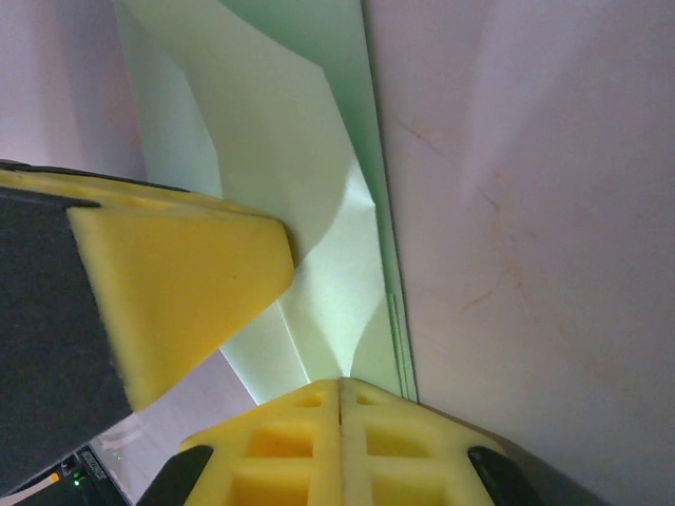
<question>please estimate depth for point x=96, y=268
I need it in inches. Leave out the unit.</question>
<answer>2.5</answer>
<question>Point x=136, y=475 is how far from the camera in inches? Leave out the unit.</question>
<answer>10.5</answer>
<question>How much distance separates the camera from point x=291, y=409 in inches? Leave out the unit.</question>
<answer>3.0</answer>
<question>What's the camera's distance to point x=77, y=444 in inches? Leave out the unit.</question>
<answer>2.7</answer>
